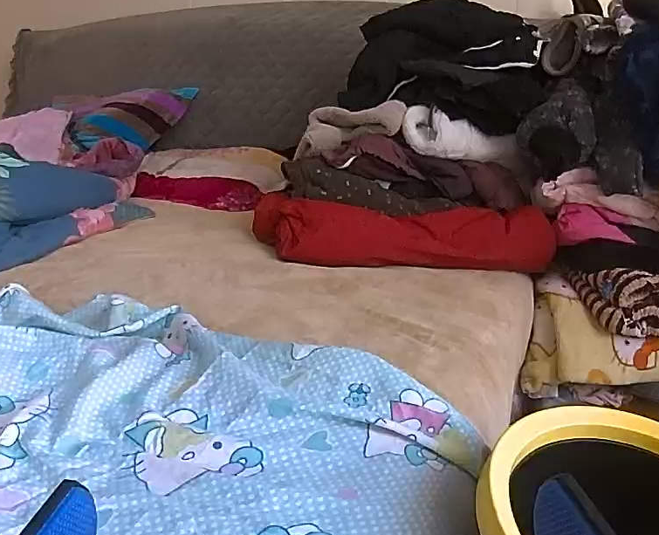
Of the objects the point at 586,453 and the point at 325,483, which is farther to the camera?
the point at 586,453

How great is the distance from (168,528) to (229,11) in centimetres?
178.0

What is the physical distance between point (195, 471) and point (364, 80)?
40.26 inches

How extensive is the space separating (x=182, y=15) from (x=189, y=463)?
1817 millimetres

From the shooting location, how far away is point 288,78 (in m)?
1.595

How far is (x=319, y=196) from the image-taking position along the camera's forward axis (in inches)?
37.65

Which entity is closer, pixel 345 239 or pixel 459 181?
pixel 345 239

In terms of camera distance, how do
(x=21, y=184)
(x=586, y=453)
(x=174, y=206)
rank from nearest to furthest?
(x=586, y=453) < (x=21, y=184) < (x=174, y=206)

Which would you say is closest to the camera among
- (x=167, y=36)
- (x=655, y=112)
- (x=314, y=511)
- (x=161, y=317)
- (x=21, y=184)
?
(x=314, y=511)

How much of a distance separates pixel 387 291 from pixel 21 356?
1.665 feet

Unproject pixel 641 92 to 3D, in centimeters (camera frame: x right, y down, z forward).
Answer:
(55.4, -33.0, 81.2)

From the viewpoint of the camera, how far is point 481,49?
3.467ft

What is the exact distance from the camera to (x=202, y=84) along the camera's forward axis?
1687 millimetres

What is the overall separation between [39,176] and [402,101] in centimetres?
76.5

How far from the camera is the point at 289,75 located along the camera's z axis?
1595 mm

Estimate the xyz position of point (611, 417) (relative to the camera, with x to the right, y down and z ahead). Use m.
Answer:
(0.246, 0.122, 0.405)

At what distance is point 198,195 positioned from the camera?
1.356 m

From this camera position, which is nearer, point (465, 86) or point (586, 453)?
point (586, 453)

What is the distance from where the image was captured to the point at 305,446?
0.396m

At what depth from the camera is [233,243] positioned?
0.995 meters

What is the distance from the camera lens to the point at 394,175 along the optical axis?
3.401 ft

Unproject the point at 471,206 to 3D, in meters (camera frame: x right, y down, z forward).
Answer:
(0.265, -0.118, 0.978)

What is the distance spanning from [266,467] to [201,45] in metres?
1.647
